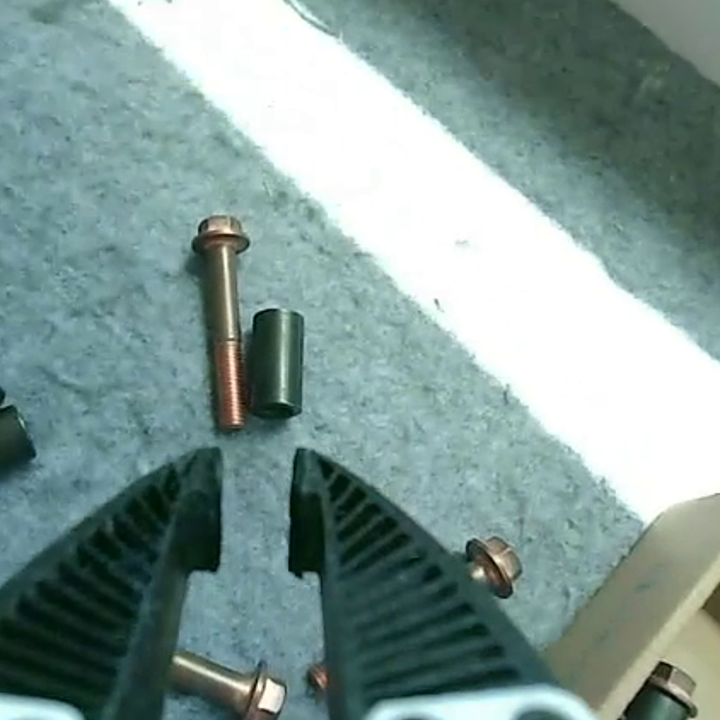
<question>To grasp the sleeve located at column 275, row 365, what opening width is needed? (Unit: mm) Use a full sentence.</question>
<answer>To fit around the sleeve located at column 275, row 365, the fingers should spread 19 millimeters.</answer>
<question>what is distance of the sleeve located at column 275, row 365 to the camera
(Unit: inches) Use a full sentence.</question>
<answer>Relative to the camera, the sleeve located at column 275, row 365 sits at a depth of 10.0 inches.</answer>
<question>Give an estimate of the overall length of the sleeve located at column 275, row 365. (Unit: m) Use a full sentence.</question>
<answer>In the real world, the longest dimension of the sleeve located at column 275, row 365 is about 0.036 meters.</answer>
